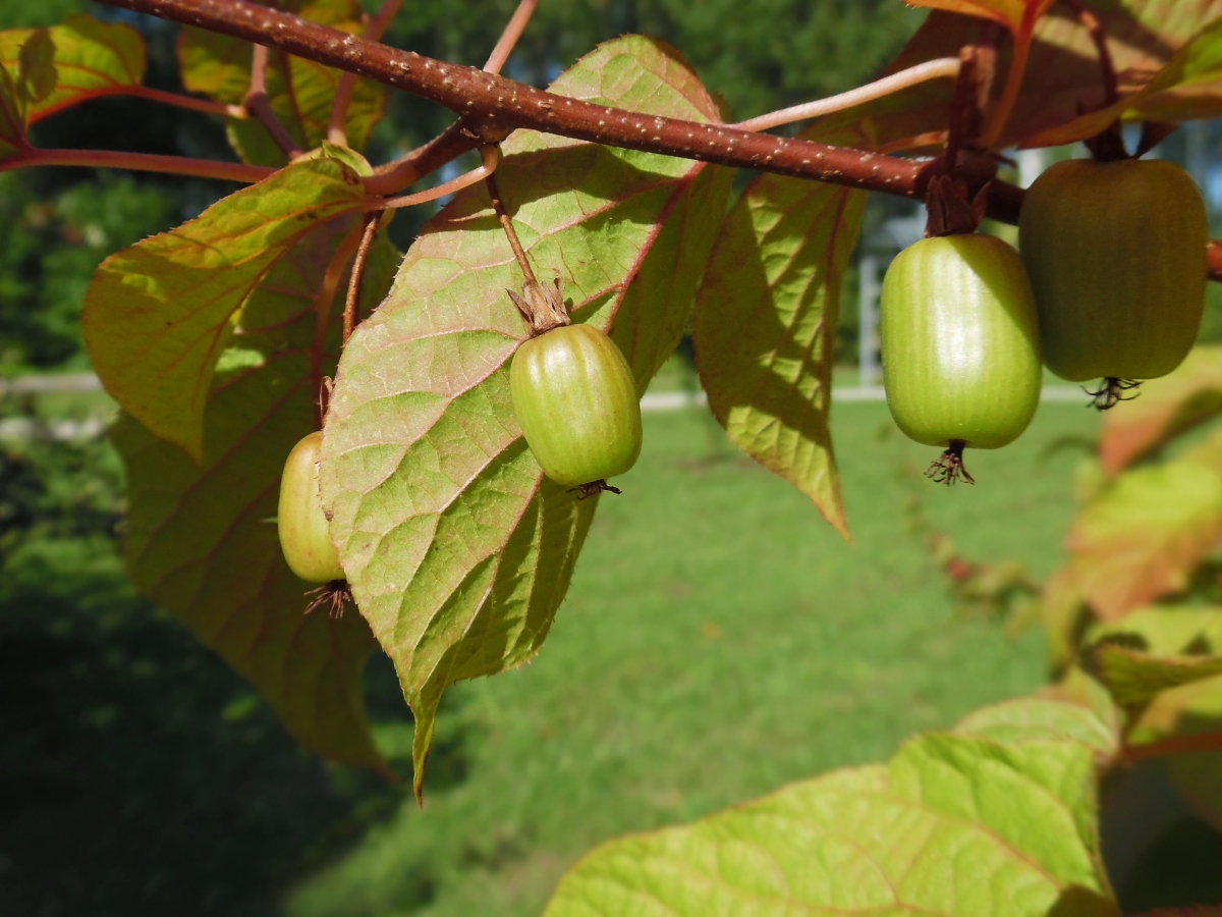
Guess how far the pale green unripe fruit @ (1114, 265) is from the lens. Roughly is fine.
17 centimeters
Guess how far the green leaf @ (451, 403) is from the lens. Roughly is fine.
17 centimeters
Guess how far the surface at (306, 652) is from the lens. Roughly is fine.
23 centimeters
